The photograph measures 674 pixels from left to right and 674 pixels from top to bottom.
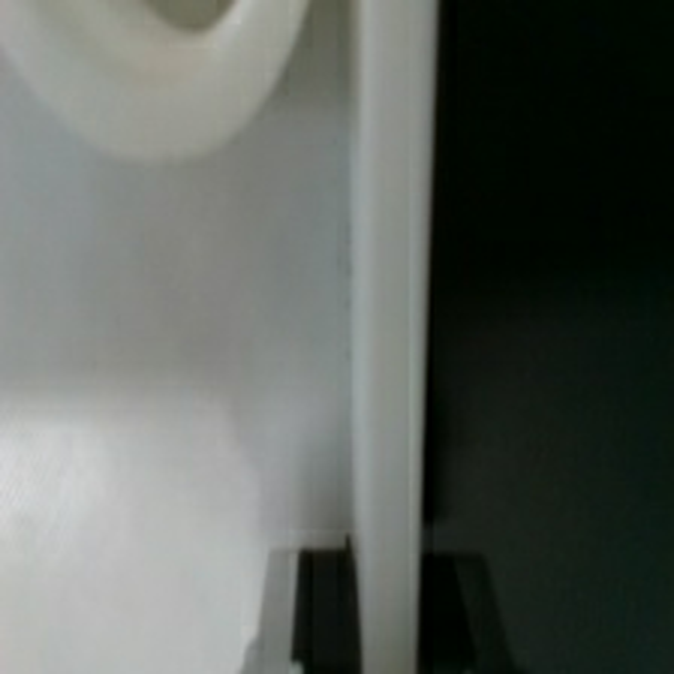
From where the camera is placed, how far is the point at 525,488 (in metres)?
0.103

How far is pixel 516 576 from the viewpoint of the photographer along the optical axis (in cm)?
10.8

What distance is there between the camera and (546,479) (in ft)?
0.338

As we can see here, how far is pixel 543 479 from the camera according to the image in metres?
0.103

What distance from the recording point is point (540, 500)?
0.342ft
